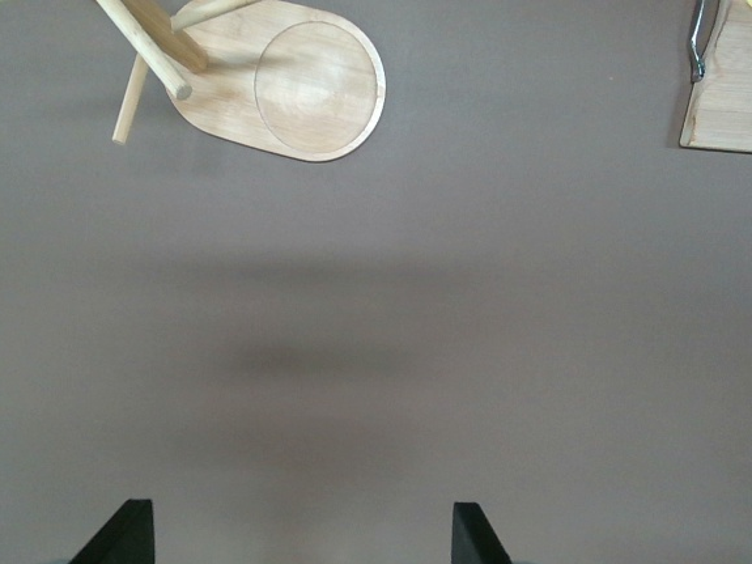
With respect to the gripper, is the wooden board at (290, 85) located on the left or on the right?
It's left for the wooden board at (290, 85).
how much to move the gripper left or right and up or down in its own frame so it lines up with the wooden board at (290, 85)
Go 3.6 cm to the left and 26.0 cm up.
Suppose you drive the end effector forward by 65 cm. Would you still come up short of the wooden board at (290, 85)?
No
